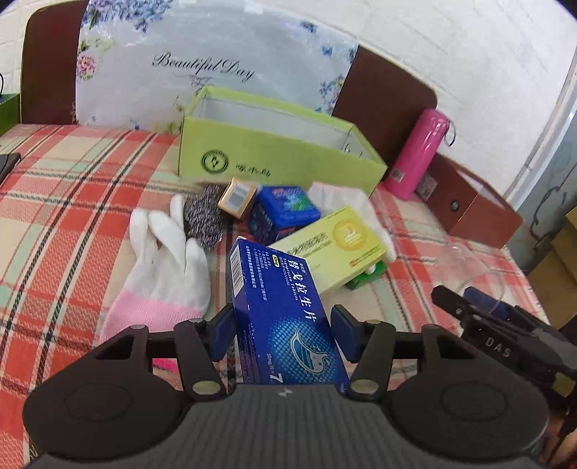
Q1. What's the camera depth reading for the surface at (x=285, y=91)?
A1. 16.0 inches

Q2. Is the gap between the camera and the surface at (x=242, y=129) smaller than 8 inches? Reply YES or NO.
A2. NO

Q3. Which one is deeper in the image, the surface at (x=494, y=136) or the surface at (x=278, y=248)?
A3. The surface at (x=494, y=136)

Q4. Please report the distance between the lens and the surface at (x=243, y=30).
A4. 12.6 inches

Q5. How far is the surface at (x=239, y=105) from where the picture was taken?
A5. 16.0 inches

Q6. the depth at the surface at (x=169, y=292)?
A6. 8.3 inches

